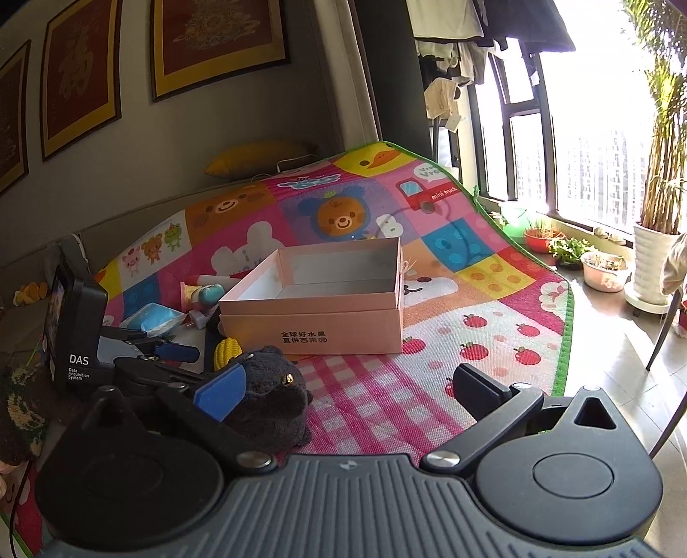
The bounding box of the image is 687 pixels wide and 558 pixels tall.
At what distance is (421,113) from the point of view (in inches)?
39.94

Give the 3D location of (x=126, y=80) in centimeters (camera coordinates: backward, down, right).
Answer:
(-109.7, -108.4, -115.2)

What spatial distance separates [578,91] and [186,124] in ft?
8.42

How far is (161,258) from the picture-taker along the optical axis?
0.58 metres

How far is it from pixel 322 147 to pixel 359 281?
3.313 feet

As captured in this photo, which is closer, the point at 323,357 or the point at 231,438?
the point at 231,438

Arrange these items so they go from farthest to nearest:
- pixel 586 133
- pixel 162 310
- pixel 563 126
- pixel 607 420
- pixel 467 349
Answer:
pixel 563 126, pixel 586 133, pixel 162 310, pixel 467 349, pixel 607 420

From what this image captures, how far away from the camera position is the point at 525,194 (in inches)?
108.35

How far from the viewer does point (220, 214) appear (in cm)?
60.5

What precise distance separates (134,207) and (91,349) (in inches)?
59.14

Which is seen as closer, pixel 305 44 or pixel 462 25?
pixel 305 44

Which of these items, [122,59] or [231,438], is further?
[122,59]

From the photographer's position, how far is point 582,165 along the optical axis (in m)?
1.85

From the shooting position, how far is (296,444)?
0.22 m

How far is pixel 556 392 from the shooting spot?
0.750 feet

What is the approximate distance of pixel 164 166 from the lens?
1.27 meters

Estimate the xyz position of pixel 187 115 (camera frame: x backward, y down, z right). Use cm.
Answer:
(-121.5, -81.8, -75.4)

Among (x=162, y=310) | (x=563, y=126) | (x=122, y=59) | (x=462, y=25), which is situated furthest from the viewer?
(x=563, y=126)

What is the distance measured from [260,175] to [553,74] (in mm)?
2405

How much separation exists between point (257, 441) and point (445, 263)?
42.4cm

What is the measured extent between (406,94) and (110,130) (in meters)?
1.48

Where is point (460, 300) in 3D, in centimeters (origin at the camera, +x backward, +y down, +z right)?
(-41.2, 1.5, 15.1)

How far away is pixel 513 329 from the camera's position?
1.090ft
